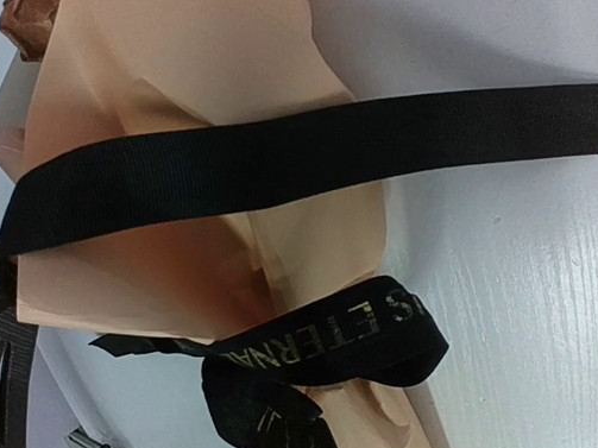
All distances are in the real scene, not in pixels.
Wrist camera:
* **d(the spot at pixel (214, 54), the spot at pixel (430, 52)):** 8.3 centimetres
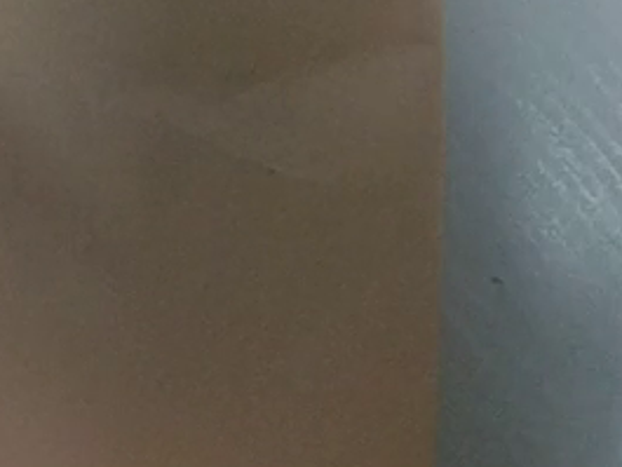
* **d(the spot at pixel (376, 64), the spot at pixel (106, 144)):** 4.0 centimetres
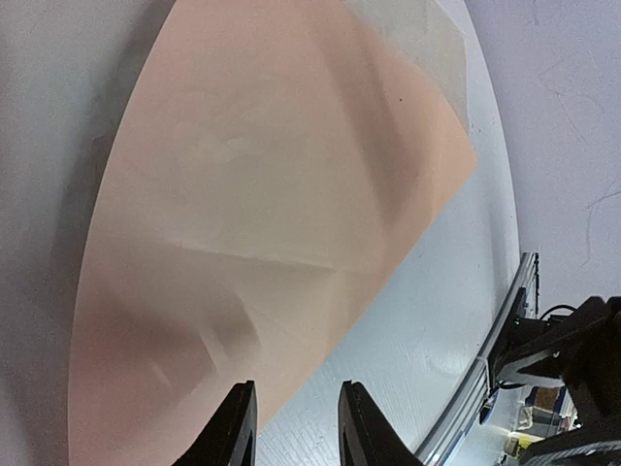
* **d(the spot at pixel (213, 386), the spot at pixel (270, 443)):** 6.2 centimetres
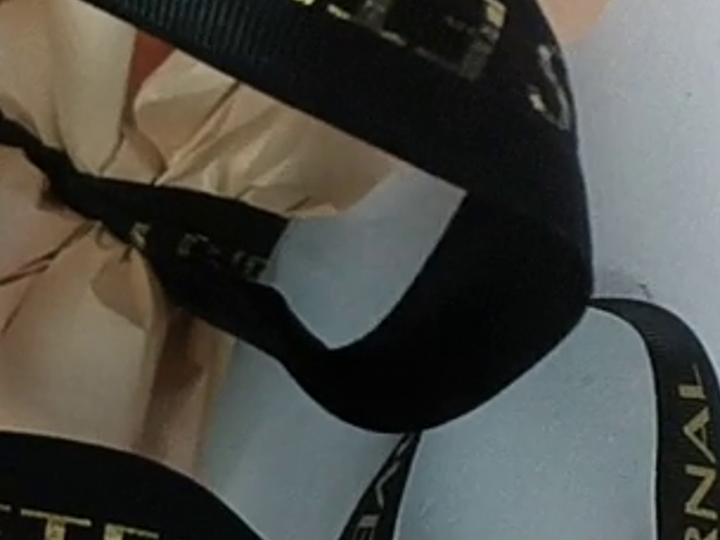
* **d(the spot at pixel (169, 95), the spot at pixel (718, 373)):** 11.2 centimetres
